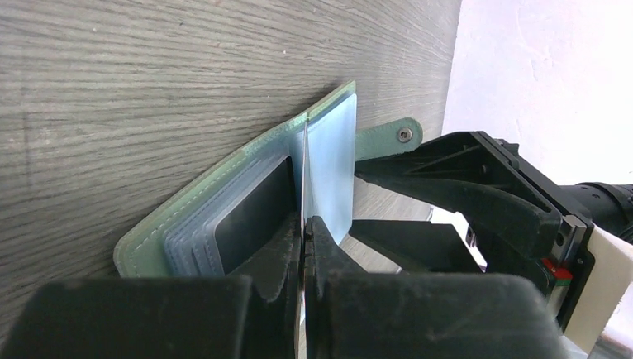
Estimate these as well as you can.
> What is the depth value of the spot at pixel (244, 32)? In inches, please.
4.9 in
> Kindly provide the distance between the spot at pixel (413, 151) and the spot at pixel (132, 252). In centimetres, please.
17.3 cm
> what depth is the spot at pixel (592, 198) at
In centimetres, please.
19.1 cm
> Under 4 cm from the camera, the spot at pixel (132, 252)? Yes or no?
no
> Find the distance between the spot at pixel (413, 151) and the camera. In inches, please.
8.8 in
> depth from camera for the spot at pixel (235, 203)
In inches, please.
4.5 in
